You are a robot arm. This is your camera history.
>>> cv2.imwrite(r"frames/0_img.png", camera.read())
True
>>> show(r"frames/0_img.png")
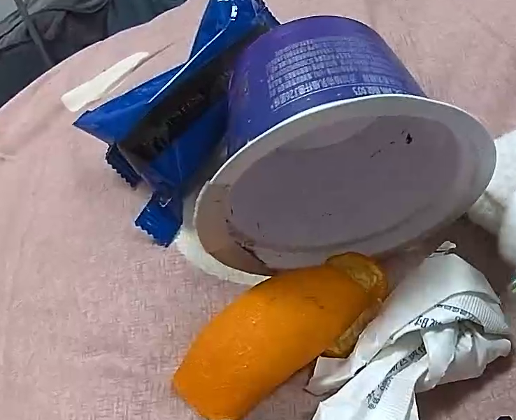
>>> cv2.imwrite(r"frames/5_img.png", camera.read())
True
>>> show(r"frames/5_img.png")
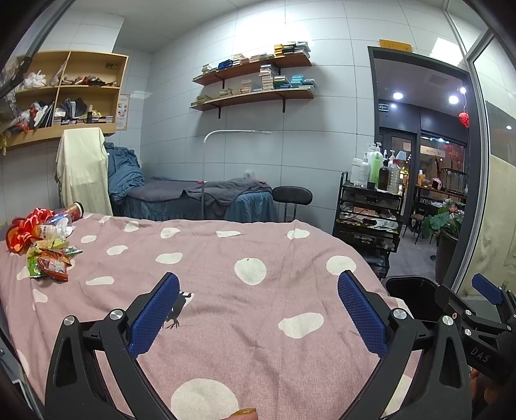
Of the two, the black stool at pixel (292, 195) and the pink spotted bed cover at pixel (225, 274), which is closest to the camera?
the pink spotted bed cover
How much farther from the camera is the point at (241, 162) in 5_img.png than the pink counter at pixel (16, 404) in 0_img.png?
162.5cm
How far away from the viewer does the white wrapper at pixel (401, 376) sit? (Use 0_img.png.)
11.0cm
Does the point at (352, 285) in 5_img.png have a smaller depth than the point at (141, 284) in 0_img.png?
yes
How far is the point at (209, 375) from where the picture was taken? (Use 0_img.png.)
12.2cm
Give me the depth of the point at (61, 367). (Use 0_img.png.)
14.8cm
